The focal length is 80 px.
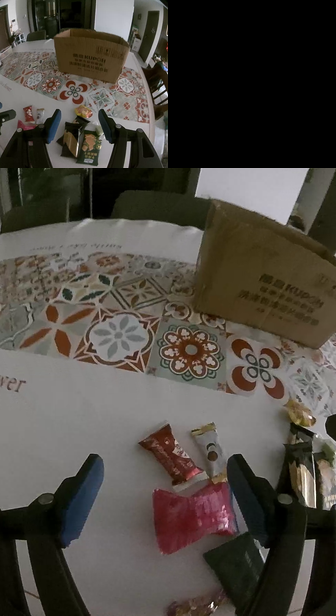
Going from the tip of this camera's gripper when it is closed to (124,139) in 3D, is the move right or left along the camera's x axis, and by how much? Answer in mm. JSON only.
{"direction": "right", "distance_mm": 44}

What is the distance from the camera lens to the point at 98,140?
14.9 centimetres

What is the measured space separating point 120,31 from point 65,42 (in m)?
1.274

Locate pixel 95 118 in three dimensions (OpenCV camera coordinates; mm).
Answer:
(33, 91, 198)

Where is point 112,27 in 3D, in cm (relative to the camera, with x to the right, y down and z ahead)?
(48.0, -92.6, 99.0)

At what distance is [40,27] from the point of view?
4.424 ft

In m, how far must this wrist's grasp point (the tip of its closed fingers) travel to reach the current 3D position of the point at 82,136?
0.088

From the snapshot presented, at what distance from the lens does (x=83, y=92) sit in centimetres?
25.2

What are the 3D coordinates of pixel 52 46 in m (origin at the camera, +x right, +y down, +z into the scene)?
(-0.240, -0.293, 0.528)

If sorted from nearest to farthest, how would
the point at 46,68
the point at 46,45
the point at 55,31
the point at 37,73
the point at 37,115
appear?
the point at 37,115, the point at 37,73, the point at 46,68, the point at 46,45, the point at 55,31

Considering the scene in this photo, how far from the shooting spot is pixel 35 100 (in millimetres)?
219

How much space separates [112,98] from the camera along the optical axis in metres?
0.244

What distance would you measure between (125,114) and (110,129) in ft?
0.565

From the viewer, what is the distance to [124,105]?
228 mm

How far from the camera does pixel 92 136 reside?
0.515 feet

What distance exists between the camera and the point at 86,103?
0.746ft

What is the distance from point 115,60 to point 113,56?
0.050 feet

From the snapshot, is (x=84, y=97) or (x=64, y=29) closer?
(x=84, y=97)

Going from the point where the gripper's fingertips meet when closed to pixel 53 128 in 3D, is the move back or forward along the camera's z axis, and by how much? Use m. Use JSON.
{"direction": "back", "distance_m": 0.049}

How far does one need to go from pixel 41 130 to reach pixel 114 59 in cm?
23.2

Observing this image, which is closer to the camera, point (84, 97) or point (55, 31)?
point (84, 97)

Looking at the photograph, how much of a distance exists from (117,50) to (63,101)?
0.211 m

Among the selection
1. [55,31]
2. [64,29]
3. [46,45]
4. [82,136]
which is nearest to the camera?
[82,136]

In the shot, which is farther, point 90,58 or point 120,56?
point 90,58

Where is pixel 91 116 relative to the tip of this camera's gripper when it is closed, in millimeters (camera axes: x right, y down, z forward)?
(27, 43, 74)

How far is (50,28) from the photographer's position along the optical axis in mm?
1346

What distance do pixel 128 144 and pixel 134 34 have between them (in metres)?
3.864
